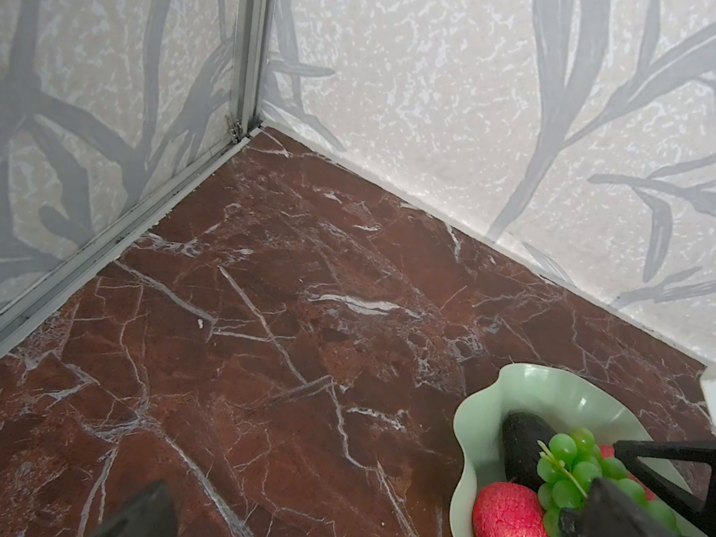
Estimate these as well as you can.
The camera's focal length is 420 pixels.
Q1. What is the remaining forward travel for the fingers to reach the fruit bowl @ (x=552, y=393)? Answer in inches. Return JSON.
A1. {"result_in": 9.3}

Q2. Is the fruit bowl located at the right of the gripper, in this picture? Return JSON.
A2. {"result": true}

